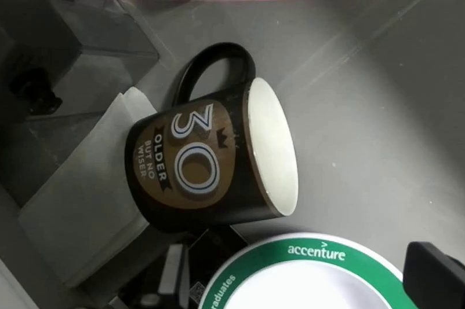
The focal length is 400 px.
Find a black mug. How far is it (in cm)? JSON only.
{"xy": [212, 174], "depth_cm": 23.1}
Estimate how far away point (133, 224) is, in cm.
34.6
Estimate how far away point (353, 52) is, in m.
0.267
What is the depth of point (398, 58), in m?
0.259
